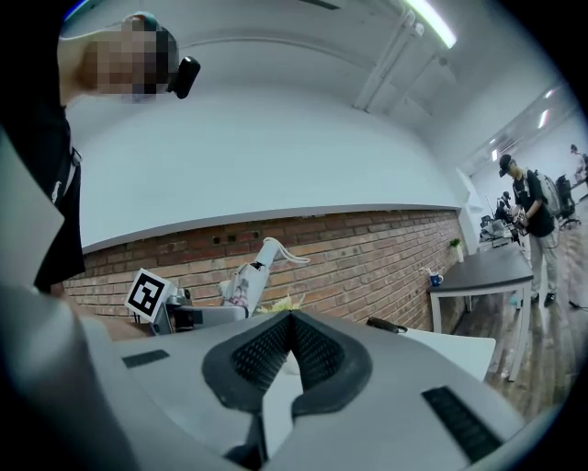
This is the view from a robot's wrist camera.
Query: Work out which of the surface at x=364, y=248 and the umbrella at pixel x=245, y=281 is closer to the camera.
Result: the umbrella at pixel x=245, y=281
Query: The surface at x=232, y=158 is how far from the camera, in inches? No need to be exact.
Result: 23 in
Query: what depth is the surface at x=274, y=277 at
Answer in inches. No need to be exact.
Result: 24 in
